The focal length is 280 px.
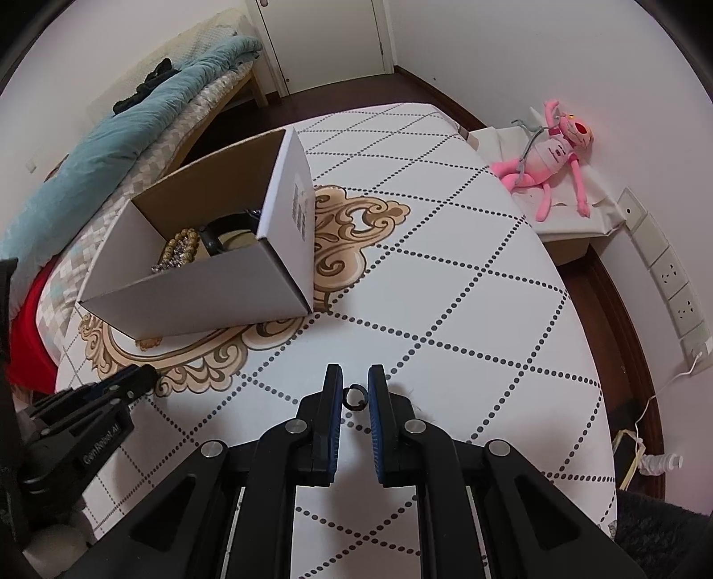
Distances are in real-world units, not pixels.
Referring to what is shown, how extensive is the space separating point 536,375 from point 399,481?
0.112 m

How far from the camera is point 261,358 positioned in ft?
0.531

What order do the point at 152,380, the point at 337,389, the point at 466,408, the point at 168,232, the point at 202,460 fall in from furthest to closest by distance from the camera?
the point at 168,232
the point at 152,380
the point at 466,408
the point at 337,389
the point at 202,460

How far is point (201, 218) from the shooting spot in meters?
0.225

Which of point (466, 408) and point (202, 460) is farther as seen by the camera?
point (466, 408)

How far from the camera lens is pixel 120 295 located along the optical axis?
0.127 meters

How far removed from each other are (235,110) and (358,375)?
2435 mm

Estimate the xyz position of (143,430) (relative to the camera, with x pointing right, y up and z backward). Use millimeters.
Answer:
(-162, -98, -148)

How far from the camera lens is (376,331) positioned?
0.518 ft

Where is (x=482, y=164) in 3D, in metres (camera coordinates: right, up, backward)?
(0.121, 0.131, -0.217)

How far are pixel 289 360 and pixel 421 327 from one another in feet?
0.261

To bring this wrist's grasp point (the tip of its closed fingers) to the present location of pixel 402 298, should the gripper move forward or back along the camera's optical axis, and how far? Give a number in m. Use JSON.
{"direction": "forward", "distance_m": 0.036}

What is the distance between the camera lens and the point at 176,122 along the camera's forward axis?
58.2 cm

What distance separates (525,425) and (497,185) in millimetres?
190

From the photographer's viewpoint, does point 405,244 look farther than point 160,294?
Yes

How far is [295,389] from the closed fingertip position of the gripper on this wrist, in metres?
0.042

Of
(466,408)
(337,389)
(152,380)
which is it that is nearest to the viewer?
(337,389)

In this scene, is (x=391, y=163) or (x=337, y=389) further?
(x=391, y=163)

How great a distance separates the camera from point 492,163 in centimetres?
55.3

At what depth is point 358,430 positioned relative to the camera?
0.133 m

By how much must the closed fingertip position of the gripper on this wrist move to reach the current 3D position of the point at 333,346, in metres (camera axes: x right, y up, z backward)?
(-0.013, 0.011, -0.029)

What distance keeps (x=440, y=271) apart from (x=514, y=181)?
1.747 ft

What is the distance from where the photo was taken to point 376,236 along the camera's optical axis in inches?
7.55

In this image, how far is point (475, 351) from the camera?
0.463 feet

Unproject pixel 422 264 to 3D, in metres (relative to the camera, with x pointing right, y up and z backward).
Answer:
(0.044, 0.025, -0.174)

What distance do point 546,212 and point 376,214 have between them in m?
0.503

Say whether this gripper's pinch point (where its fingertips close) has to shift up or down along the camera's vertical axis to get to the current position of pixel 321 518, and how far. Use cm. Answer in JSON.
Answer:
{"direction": "down", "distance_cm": 7.6}
